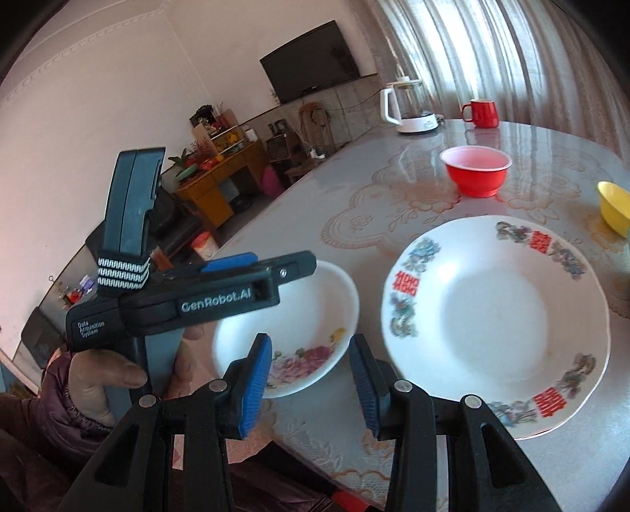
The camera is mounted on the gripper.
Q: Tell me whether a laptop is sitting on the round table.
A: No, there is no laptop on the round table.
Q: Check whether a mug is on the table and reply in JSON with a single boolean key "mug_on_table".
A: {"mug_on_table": true}
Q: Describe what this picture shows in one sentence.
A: A person holds a black gripper device over a table set with decorated white dishes, small colorful bowls, a red mug and a glass kettle, with a desk and a wall-mounted TV in the background.
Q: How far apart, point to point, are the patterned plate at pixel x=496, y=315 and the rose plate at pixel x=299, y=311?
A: ~0.19 meters
